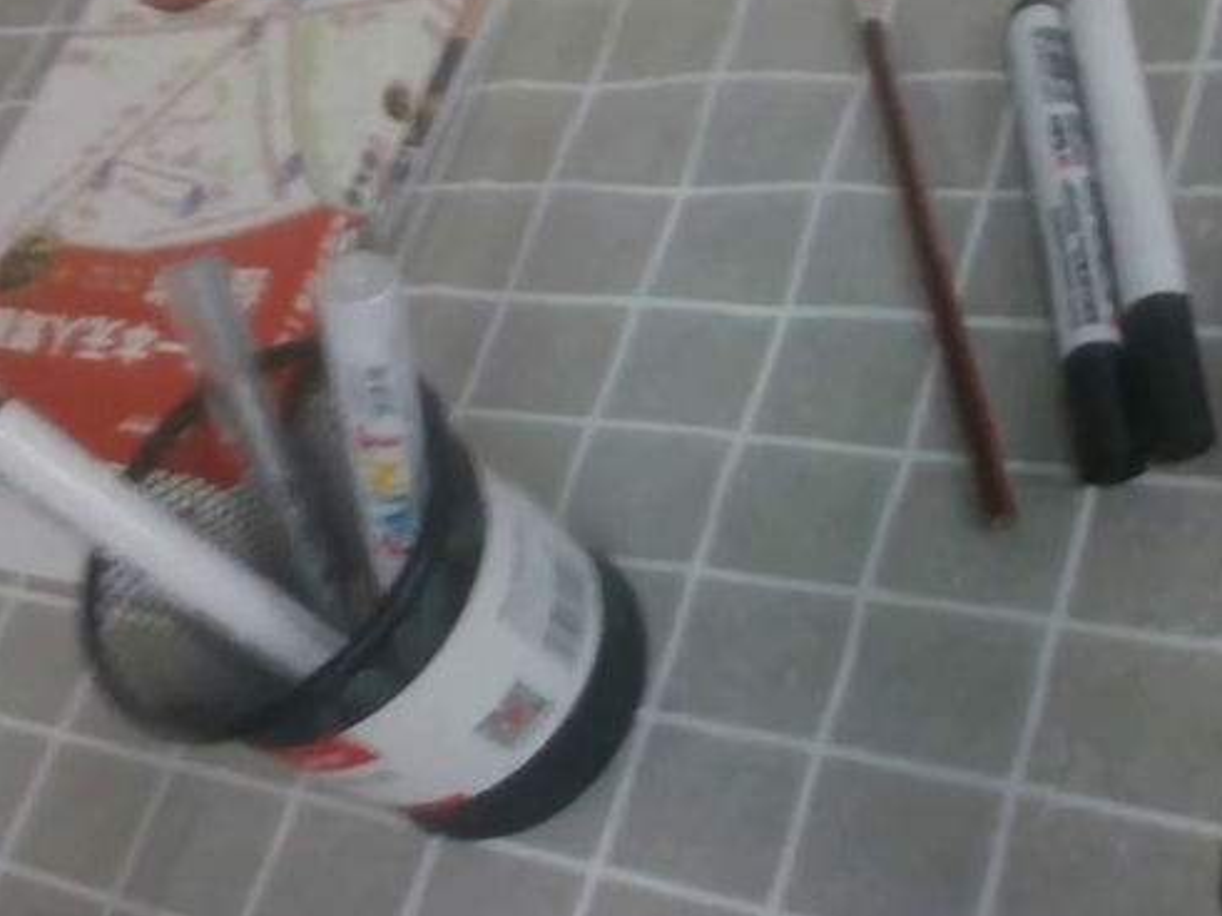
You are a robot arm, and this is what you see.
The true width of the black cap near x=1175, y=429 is 0.6 inches.
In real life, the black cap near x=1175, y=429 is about 1.6 inches long.
